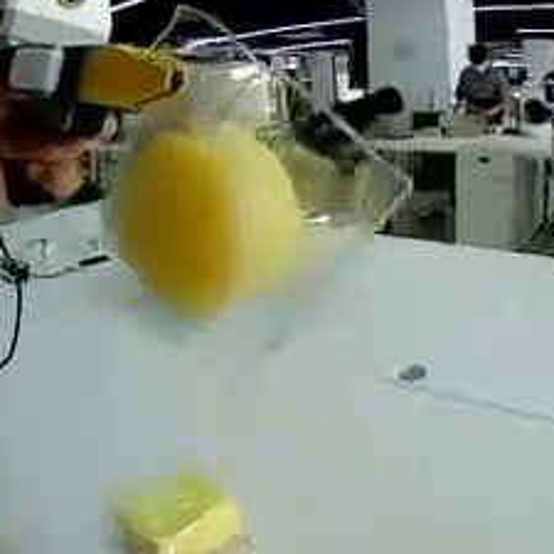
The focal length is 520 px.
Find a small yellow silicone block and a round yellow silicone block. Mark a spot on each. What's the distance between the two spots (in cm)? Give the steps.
Small yellow silicone block: pixel (178, 520), depth ≈ 37.6 cm
Round yellow silicone block: pixel (205, 200), depth ≈ 17.6 cm
Gap in the image plane ≈ 26.4 cm
Depth gap = 37.6 − 17.6 = 20.0 cm
Straight-line distance = √(gap in the image plane² + depth gap²) = √(26.4² + 20.0²) = 33.1 cm
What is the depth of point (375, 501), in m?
0.438
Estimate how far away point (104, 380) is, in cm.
68.2
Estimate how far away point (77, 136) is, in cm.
28.2
